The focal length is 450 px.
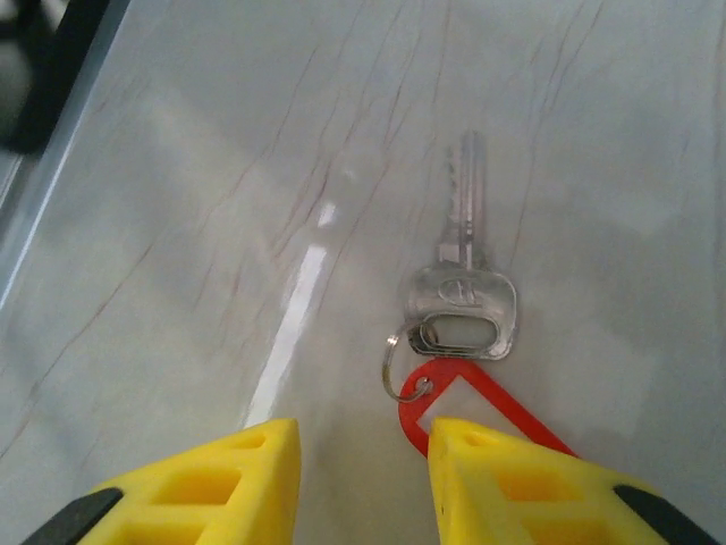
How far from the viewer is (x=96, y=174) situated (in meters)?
0.13

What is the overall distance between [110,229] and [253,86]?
0.06 meters

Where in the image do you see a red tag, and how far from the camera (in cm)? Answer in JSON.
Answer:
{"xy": [482, 407], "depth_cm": 9.4}

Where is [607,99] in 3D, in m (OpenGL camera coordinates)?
(0.055, 0.039, -0.098)

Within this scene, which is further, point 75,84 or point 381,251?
point 75,84

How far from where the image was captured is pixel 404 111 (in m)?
0.11

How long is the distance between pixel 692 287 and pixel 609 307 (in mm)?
16

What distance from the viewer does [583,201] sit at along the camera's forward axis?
0.314 ft

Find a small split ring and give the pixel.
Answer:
[399, 369]

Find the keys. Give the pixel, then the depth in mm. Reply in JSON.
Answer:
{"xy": [465, 298], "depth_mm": 99}

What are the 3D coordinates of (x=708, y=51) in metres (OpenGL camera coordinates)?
(0.075, 0.047, -0.094)

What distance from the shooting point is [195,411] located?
110mm

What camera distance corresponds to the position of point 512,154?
0.10 m

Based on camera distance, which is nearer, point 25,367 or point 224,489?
point 224,489

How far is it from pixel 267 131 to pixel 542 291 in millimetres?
79

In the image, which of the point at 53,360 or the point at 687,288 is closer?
the point at 687,288

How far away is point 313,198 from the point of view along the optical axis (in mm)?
112

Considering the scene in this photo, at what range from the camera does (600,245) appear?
9.4 cm

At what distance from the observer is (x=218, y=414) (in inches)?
4.28

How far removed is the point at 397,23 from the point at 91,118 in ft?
0.31
